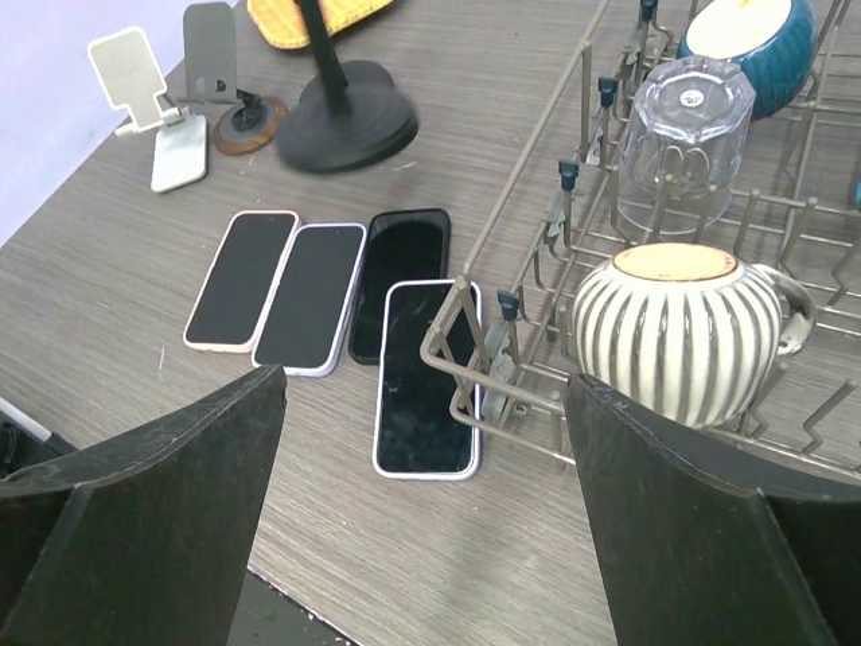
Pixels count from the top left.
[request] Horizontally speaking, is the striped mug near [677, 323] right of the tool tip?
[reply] Yes.
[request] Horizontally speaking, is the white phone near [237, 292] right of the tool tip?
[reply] No.
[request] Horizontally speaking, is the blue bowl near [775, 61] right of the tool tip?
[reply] Yes.
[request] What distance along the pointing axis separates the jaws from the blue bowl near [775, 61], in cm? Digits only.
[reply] 26.6
